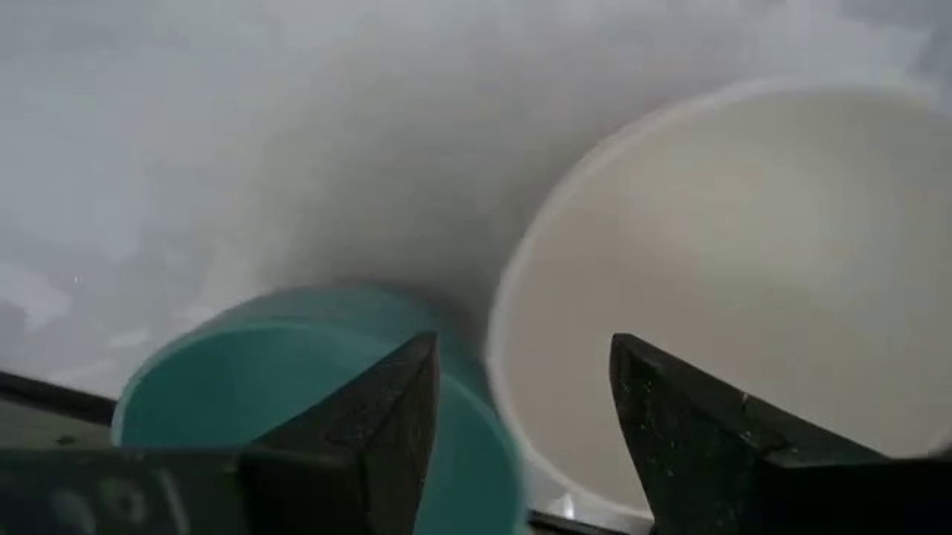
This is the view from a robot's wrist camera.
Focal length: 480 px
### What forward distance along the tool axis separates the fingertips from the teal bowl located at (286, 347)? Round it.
Approx. 0.10 metres.

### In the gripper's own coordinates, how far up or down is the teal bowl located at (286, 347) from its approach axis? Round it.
0.06 metres down.

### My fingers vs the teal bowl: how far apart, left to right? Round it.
0.10 metres left.

